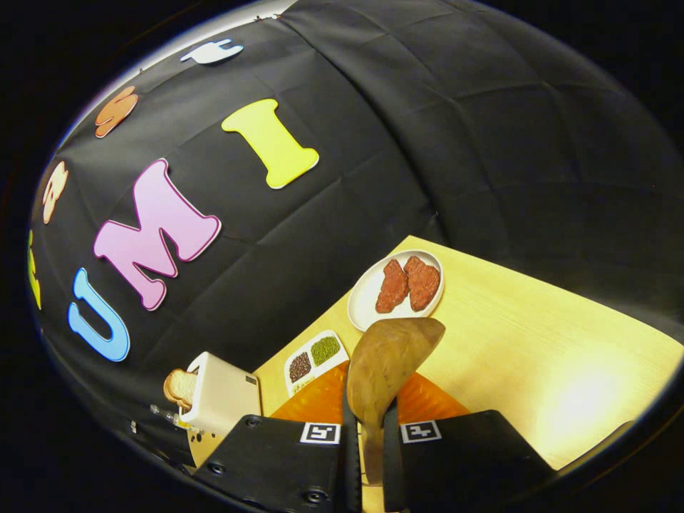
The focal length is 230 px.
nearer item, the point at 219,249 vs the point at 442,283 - The point at 442,283
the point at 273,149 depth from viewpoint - 55 cm
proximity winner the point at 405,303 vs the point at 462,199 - The point at 405,303
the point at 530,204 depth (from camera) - 52 cm
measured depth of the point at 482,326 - 27 cm
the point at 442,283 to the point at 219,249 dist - 53 cm
